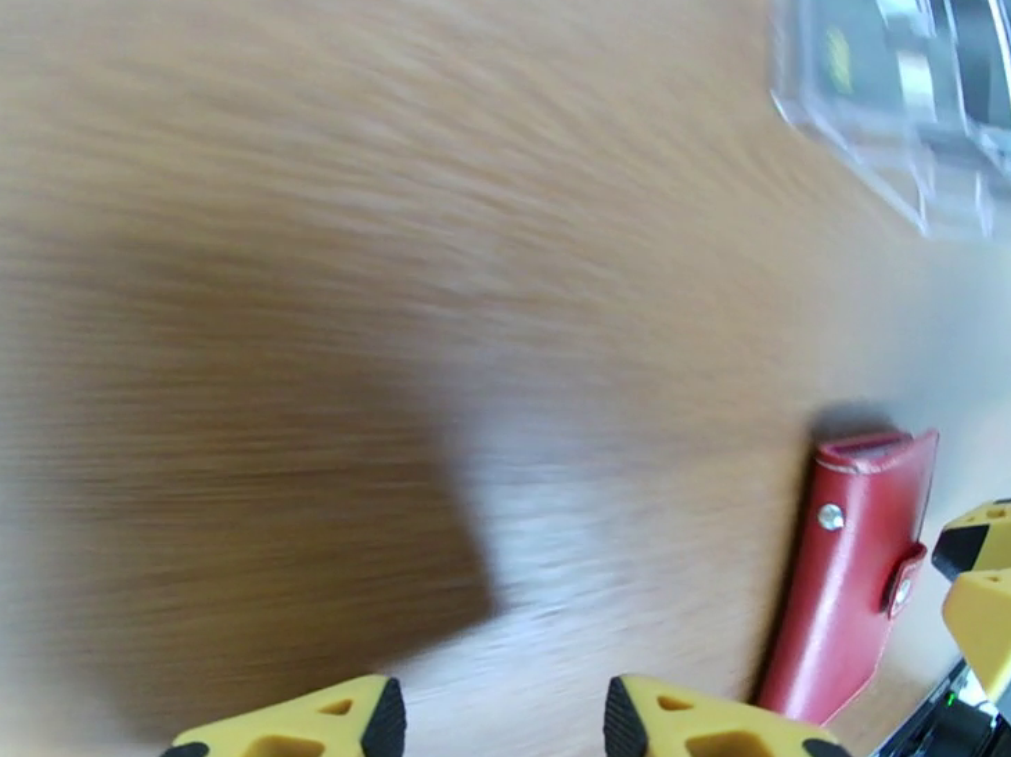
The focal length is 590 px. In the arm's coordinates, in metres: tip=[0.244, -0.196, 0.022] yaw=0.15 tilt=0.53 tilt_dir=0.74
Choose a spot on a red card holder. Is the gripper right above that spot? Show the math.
Red card holder: at (859, 559)
Going straight down, the gripper lands at: (493, 646)
Offset right in the picture ≈ 0.102 m
Offset up in the picture ≈ -0.003 m
Picture right, in the arm's axes = (cos(yaw), sin(yaw)) = (cos(0.15), sin(0.15)) = (0.989, 0.149)
Picture up, in the arm's axes = (-sin(yaw), cos(yaw)) = (-0.149, 0.989)
Move = offset right × picture right + offset up × picture up = 0.102 × (0.989, 0.149) + (-0.003) × (-0.149, 0.989) = (0.101, 0.012) m
Target = tip + move = (0.244, -0.196) + (0.101, 0.012) = (0.345, -0.184) m
Length of the move = √(0.101² + 0.012²) = 0.102 m
Lined up (within 0.02 m)? 0.102 ≥ 0.02, so no
